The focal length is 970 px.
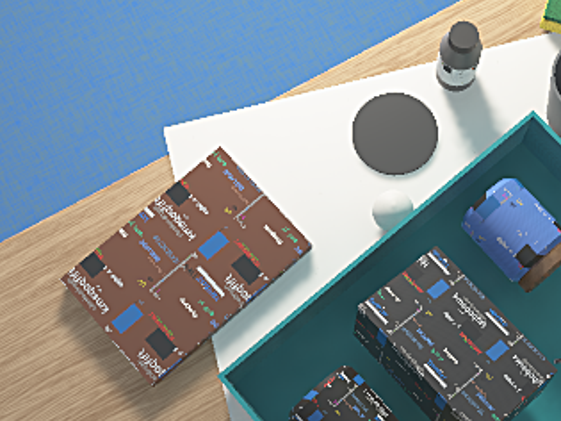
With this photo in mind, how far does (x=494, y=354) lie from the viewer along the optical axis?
0.866m

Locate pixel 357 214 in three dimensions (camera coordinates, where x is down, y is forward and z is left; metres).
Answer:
(0.005, 1.006, -0.081)

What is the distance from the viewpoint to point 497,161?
3.298 feet

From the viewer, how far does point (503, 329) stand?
878mm

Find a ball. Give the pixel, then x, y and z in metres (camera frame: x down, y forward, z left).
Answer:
(390, 209), at (-0.001, 0.961, -0.111)

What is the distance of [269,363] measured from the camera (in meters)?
0.966

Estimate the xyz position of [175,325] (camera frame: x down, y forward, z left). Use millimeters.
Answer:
(114, 973, 102)

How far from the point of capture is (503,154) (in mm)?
994

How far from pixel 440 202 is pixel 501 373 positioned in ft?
0.629

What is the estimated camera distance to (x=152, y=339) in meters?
0.970

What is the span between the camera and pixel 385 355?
0.905 meters

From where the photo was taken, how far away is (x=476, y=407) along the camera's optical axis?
84.1cm

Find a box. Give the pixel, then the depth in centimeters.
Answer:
(451, 350), 86.7 centimeters
